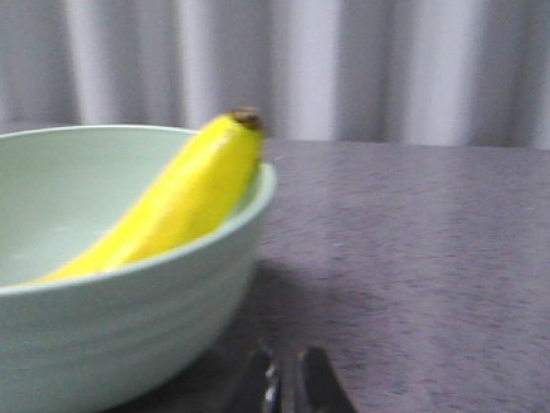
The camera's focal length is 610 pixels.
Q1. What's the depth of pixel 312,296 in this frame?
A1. 36.8 centimetres.

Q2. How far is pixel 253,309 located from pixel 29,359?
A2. 16.3 centimetres.

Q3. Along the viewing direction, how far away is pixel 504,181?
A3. 54.1 centimetres.

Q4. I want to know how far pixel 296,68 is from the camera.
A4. 67.6 centimetres.

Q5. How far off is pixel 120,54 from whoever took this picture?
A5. 72.1 centimetres.

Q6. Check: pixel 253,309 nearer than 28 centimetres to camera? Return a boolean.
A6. False

